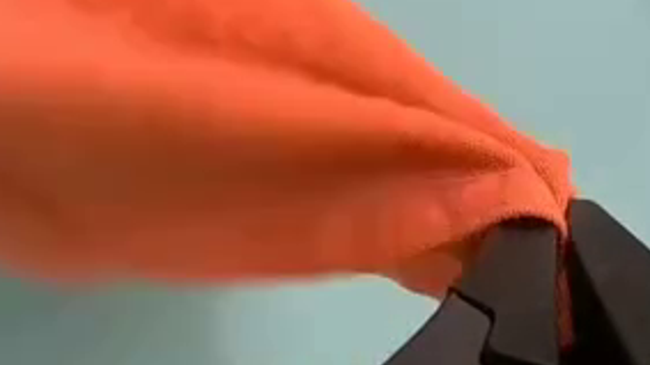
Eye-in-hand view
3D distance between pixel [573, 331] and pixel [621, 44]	428 millimetres.
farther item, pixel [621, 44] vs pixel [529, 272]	Pixel [621, 44].
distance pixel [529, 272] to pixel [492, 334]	14 millimetres.
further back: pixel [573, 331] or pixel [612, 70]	Pixel [612, 70].
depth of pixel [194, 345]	311 millimetres.
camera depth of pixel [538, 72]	427 millimetres.
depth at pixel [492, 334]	65 millimetres.
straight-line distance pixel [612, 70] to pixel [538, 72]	62 millimetres.
